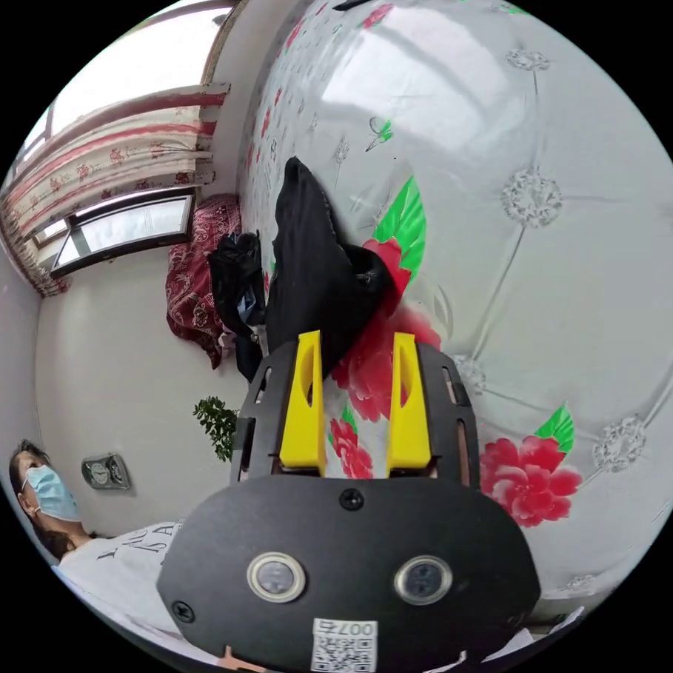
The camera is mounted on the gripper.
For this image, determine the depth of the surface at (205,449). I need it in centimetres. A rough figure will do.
144
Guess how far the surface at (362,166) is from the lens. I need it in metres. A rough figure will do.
0.20
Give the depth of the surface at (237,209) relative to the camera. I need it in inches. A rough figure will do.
63
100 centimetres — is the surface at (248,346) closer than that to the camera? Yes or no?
no
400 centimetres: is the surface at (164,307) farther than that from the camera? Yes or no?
no
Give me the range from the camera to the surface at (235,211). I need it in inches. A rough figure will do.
63
